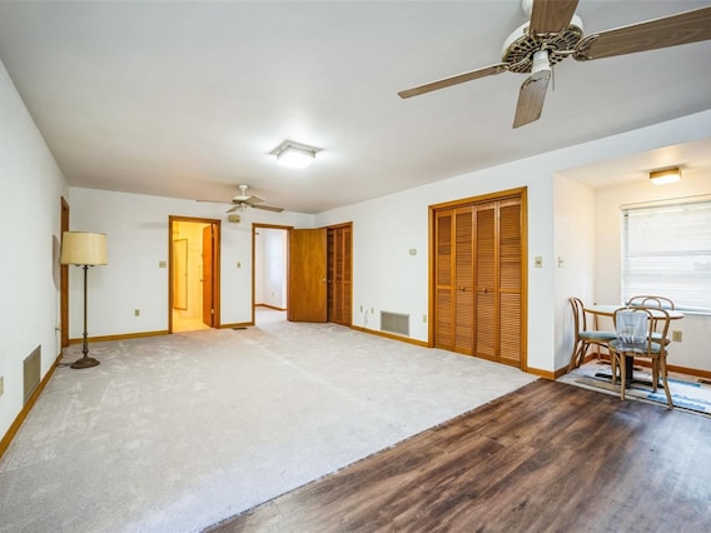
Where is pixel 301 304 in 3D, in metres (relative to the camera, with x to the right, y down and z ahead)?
(-1.17, 0.80, 7.02)

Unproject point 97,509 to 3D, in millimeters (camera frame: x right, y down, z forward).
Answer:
(-1215, 1141, 1509)

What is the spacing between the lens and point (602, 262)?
4.49 meters

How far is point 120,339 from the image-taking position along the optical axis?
5.03 metres

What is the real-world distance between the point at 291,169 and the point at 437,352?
3.06 m

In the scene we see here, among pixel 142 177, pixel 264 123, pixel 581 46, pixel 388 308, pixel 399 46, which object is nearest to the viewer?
pixel 581 46

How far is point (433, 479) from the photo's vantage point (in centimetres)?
186

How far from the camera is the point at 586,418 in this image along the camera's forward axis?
2.69 meters

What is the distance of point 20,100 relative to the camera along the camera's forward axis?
228cm

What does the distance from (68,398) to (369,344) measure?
138 inches

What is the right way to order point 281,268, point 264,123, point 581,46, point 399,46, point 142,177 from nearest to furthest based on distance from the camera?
point 581,46
point 399,46
point 264,123
point 142,177
point 281,268

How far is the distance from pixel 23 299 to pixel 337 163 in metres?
3.06

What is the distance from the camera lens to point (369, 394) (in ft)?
9.95

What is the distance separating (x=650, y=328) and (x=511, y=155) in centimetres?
205

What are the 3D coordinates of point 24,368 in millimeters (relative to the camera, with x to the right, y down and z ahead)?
(-2489, 766, 2386)

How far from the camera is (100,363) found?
3774 millimetres

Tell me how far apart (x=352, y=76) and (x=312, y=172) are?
2138 millimetres

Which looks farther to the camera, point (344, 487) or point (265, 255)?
point (265, 255)

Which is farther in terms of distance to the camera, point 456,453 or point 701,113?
point 701,113

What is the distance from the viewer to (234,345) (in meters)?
4.79

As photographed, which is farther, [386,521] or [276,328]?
[276,328]

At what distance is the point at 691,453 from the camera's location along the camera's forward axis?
7.32 ft

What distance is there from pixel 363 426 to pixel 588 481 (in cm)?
132
